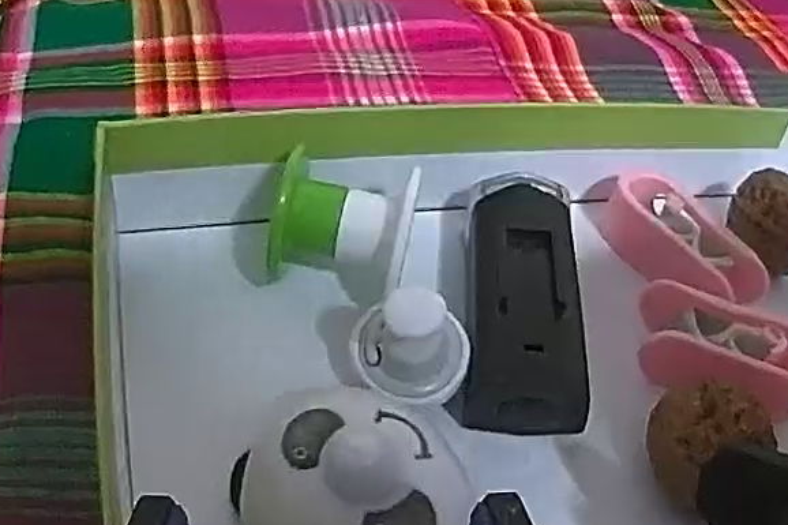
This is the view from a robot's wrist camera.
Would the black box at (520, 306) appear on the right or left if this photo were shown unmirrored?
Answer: right
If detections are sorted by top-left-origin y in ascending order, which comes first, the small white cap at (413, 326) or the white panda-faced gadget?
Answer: the small white cap
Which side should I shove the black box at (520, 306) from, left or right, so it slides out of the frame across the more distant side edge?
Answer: right
